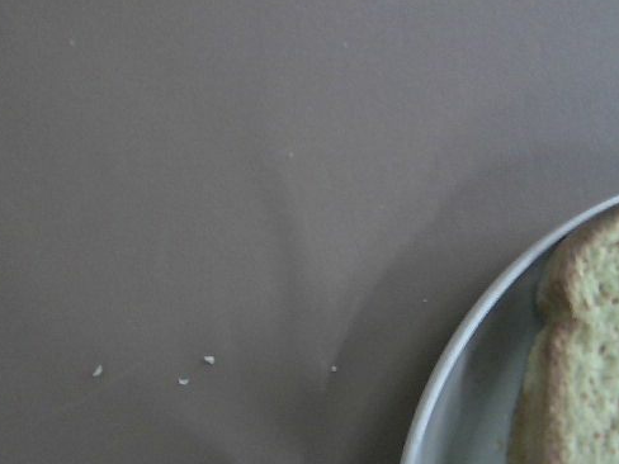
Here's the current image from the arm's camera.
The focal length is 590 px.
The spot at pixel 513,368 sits 16 cm from the camera.
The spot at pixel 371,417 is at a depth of 17 cm.
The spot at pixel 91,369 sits 15 cm from the camera.
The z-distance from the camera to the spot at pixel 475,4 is 18 cm.
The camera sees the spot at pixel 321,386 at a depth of 17 cm.
